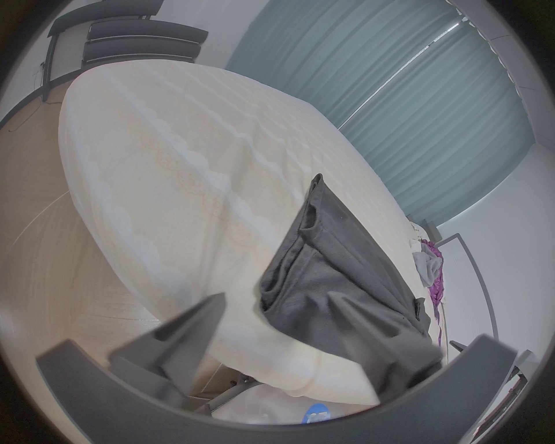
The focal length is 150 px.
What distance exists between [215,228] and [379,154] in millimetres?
1779

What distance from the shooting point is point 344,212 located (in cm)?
21.1

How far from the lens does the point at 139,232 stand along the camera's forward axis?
0.071 m

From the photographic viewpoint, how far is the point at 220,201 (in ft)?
0.366

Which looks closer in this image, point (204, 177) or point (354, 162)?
point (204, 177)

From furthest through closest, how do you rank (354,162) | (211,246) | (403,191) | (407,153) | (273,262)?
(403,191) > (407,153) > (354,162) > (273,262) > (211,246)

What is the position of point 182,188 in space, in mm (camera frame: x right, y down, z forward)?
(-70, -25, 98)

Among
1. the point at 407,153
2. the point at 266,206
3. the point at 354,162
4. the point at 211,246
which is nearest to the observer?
the point at 211,246

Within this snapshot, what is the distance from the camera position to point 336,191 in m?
0.267

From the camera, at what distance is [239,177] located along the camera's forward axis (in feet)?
0.445

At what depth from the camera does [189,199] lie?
9.8 cm

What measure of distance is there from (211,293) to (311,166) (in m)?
0.242

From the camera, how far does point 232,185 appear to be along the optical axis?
0.413 ft

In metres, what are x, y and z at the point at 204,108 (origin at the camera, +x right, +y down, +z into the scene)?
(-0.098, -0.153, 0.159)

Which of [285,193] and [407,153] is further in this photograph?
[407,153]

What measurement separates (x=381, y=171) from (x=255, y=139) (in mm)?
1720

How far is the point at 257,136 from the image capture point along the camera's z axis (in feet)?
0.644

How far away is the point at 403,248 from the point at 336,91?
1.567 meters

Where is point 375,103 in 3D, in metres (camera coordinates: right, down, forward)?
(0.944, -1.144, 1.039)

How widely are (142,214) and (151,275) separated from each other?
0.039m

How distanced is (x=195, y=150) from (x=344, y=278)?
19.5 cm

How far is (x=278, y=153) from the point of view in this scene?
205 mm

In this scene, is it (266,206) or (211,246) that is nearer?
(211,246)
